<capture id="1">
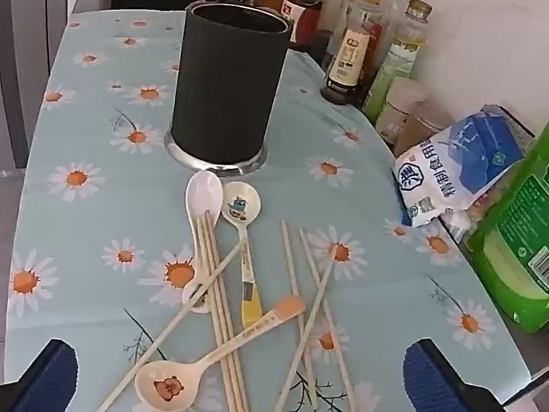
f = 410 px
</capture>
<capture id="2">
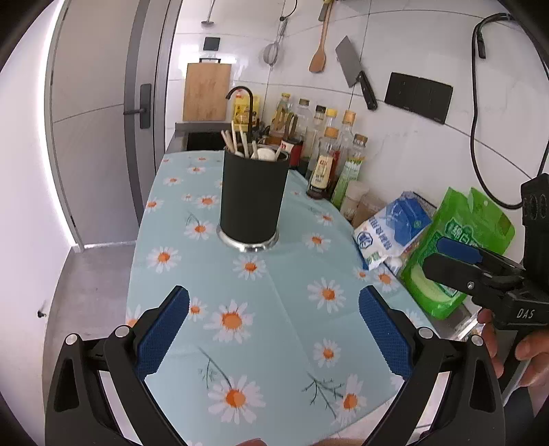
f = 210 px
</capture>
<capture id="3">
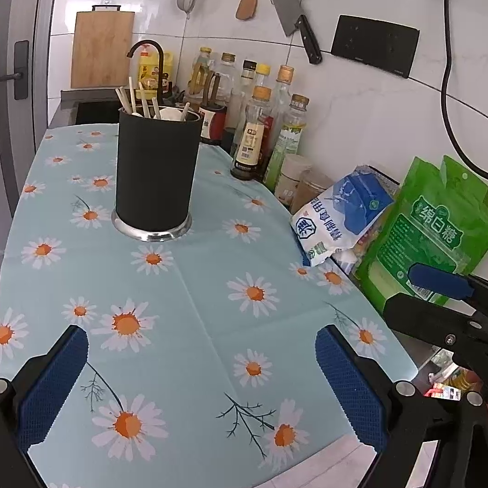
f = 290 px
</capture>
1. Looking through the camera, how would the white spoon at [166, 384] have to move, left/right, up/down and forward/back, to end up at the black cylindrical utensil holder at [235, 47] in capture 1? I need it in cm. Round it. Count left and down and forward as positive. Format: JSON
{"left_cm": -5, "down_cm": -28, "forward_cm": 7}
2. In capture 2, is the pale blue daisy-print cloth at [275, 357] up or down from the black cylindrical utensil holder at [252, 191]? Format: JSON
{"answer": "down"}
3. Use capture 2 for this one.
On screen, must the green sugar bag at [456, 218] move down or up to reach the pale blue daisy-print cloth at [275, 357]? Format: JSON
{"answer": "down"}
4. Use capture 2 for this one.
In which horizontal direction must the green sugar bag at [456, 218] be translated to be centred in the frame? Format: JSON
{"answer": "left"}
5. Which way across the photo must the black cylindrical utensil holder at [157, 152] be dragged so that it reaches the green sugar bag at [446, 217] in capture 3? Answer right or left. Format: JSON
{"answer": "right"}
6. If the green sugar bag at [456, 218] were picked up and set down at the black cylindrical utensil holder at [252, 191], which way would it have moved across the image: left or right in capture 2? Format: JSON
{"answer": "left"}
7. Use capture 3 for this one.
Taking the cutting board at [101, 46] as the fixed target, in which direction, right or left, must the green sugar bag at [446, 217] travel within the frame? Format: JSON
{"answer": "left"}
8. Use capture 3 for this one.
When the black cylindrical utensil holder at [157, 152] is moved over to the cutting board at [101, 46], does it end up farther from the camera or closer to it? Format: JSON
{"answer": "farther"}
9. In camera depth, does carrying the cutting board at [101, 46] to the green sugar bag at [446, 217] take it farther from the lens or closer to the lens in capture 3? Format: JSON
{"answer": "closer"}
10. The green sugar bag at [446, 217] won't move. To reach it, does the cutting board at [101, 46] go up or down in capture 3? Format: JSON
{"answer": "down"}
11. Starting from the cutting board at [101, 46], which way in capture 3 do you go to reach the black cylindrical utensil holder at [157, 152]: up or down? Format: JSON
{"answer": "down"}
